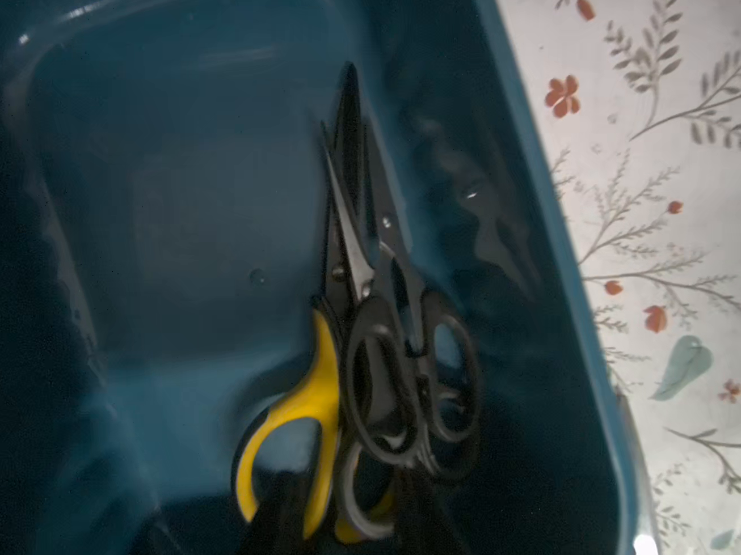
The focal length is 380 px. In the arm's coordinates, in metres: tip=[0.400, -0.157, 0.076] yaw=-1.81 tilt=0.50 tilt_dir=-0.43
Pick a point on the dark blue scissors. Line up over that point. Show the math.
Dark blue scissors: pixel (413, 416)
Going straight down, the gripper lands at: (331, 425)
Gap right in the image ≈ 0.029 m
Gap up in the image ≈ 0.005 m
Image right, in the arm's axes = (cos(yaw), sin(yaw)) = (cos(-1.81), sin(-1.81)) = (-0.237, -0.972)
Image up, in the arm's axes = (-sin(yaw), cos(yaw)) = (0.972, -0.237)
Move = gap right · image right + gap up · image up = 0.029 · (-0.237, -0.972) + 0.005 · (0.972, -0.237) = (-0.002, -0.029) m
New position = tip + move = (0.400, -0.157) + (-0.002, -0.029) = (0.398, -0.186) m
Length of the move = √((-0.002)² + (-0.029)²) = 0.029 m
Already lined up (within 0.02 m)? 0.029 ≥ 0.02, so no
